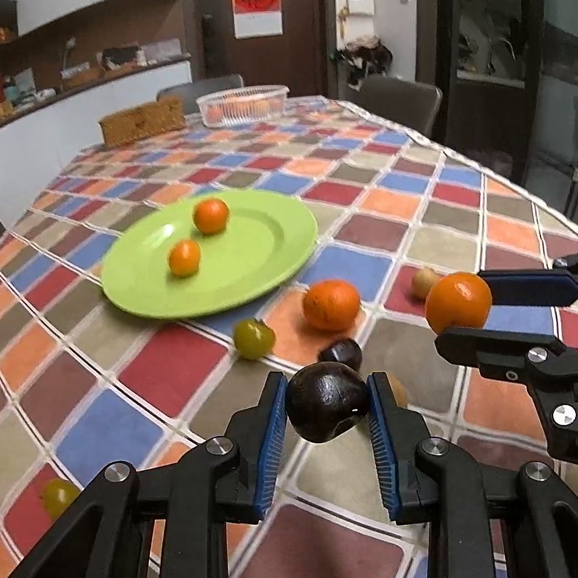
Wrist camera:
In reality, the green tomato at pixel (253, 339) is 3 cm wide.
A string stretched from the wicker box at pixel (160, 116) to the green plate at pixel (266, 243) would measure 78 cm.
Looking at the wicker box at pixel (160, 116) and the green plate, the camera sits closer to the green plate.
